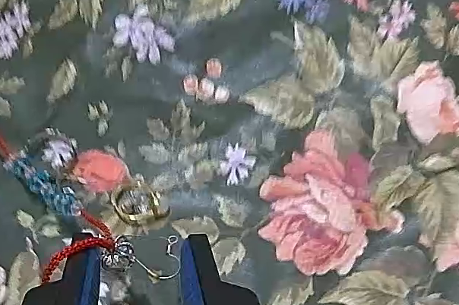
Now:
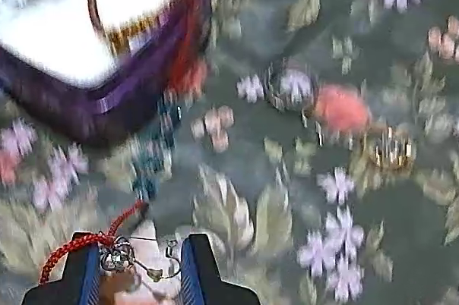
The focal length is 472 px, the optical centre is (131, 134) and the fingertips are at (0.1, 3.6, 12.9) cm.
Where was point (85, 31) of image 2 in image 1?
out of view
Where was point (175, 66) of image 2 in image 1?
out of view
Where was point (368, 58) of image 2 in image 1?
[123, 115]
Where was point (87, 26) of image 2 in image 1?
out of view
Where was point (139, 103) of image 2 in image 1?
out of view
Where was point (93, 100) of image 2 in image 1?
out of view
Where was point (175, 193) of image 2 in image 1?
out of view
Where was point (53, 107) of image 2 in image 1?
out of view
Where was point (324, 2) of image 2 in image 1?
[79, 70]
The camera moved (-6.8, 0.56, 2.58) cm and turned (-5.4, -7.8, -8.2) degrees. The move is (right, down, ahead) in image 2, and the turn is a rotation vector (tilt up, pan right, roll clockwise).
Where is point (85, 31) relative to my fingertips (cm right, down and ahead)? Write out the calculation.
Same point in image 1: out of view, so can't triangulate
Depth ≈ 16.6 cm
Right of the camera = (x − centre x) × depth / focal length = (85 − 131) × 16.6 / 472 = -1.6 cm
Down from the camera = (y − centre y) × depth / focal length = (31 − 134) × 16.6 / 472 = -3.6 cm
Offset = (right, down, depth) − fingertips = (-1.6, -3.6, 16.6) − (0.1, 3.6, 12.9) = (-1.7, -7.2, 3.7) cm
Would closing now pinch that exact spot? no
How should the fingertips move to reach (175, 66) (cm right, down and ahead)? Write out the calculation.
Same point in image 1: out of view, so can't triangulate
Depth ≈ 16.7 cm
Right of the camera = (x − centre x) × depth / focal length = (175 − 131) × 16.7 / 472 = 1.6 cm
Down from the camera = (y − centre y) × depth / focal length = (66 − 134) × 16.7 / 472 = -2.4 cm
Offset = (right, down, depth) − fingertips = (1.6, -2.4, 16.7) − (0.1, 3.6, 12.9) = (1.5, -6.0, 3.8) cm
Would closing now pinch that exact spot? no
